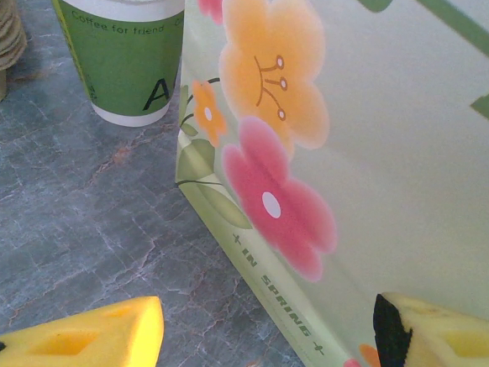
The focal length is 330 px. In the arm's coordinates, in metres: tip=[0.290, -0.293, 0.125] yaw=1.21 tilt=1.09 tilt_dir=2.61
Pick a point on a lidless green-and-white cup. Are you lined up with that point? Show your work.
Lidless green-and-white cup: at (123, 35)
Where the gripper would land, going straight down: (206, 364)
Error right in the image ≈ -0.074 m
Error up in the image ≈ 0.148 m
Image right, in the arm's axes = (cos(yaw), sin(yaw)) = (cos(1.21), sin(1.21)) = (0.353, 0.936)
Image up, in the arm's axes = (-sin(yaw), cos(yaw)) = (-0.936, 0.353)
Move = error right × image right + error up × image up = -0.074 × (0.353, 0.936) + 0.148 × (-0.936, 0.353) = (-0.165, -0.017) m
Goal = tip + move = (0.290, -0.293) + (-0.165, -0.017) = (0.125, -0.310) m
Length of the move = √((-0.165)² + (-0.017)²) = 0.166 m
Lined up (within 0.02 m)? 0.166 ≥ 0.02, so no
